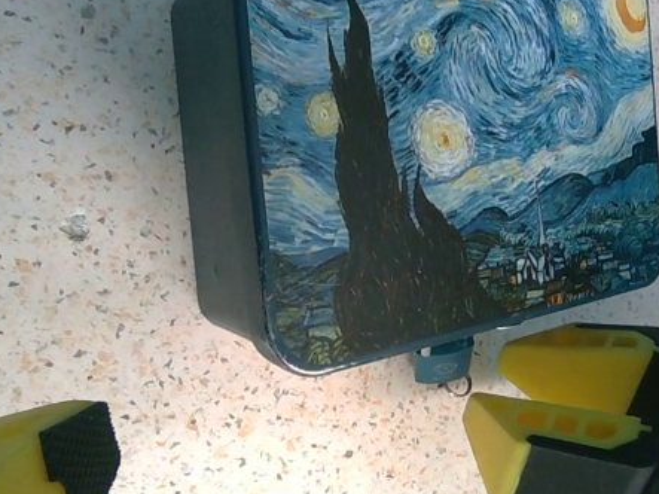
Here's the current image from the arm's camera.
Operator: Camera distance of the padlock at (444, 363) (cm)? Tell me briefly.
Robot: Relative to the camera, the padlock at (444, 363) sits at a depth of 24.0 cm.
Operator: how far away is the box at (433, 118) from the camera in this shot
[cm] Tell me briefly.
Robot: From where the picture was taken, the box at (433, 118) is about 17.0 cm away.
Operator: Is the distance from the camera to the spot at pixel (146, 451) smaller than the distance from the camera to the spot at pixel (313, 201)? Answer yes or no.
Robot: No
